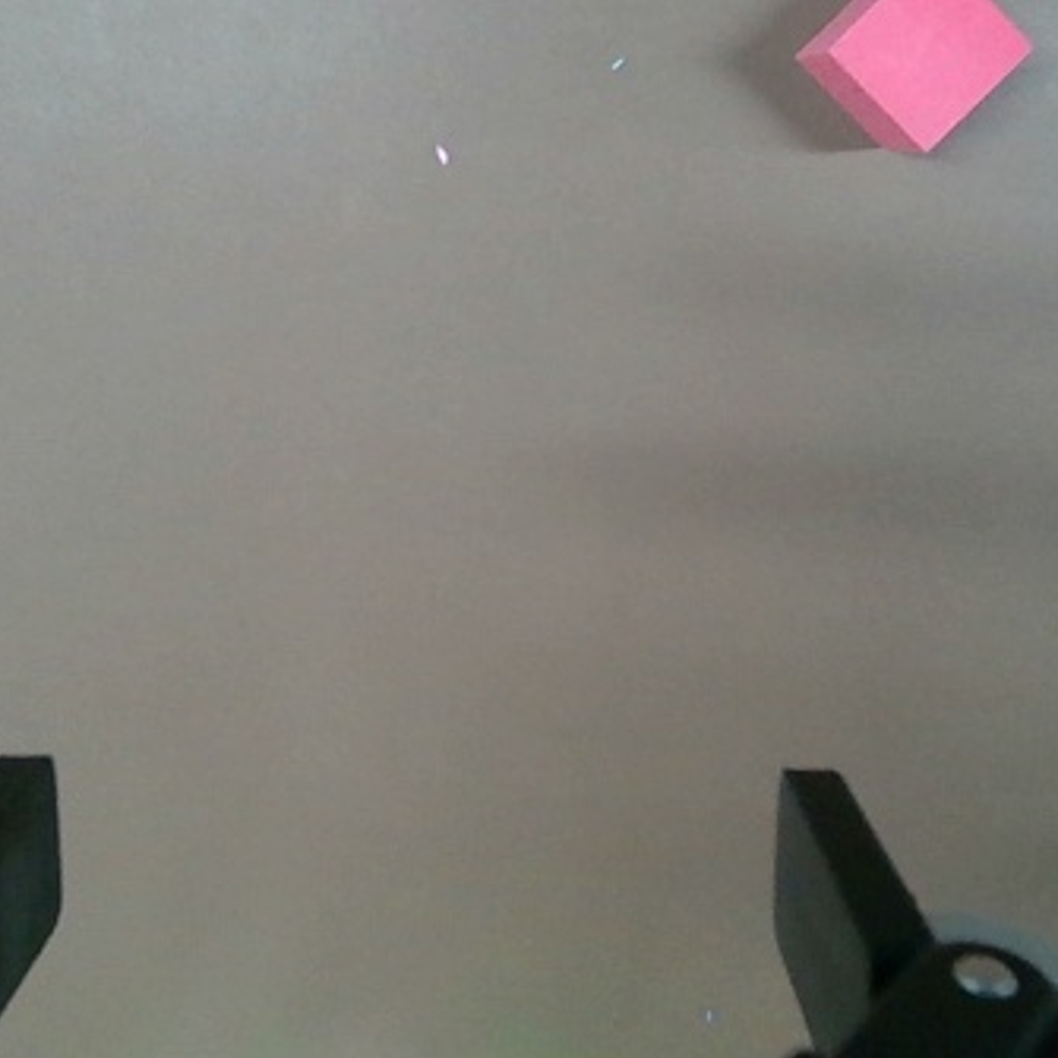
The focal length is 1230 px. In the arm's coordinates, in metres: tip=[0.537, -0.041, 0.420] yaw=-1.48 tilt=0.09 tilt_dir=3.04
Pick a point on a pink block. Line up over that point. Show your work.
Pink block: at (917, 52)
Going straight down, the gripper lands at: (490, 339)
Gap right in the image ≈ 0.178 m
Gap up in the image ≈ 0.126 m
Image right, in the arm's axes = (cos(yaw), sin(yaw)) = (cos(-1.48), sin(-1.48)) = (0.091, -0.996)
Image up, in the arm's axes = (-sin(yaw), cos(yaw)) = (0.996, 0.091)
Move = gap right × image right + gap up × image up = 0.178 × (0.091, -0.996) + 0.126 × (0.996, 0.091) = (0.142, -0.166) m
Goal = tip + move = (0.537, -0.041) + (0.142, -0.166) = (0.679, -0.207) m
Distance to move = √(0.142² + (-0.166)²) = 0.218 m
Lined up already (within 0.02 m)? 0.218 ≥ 0.02, so no
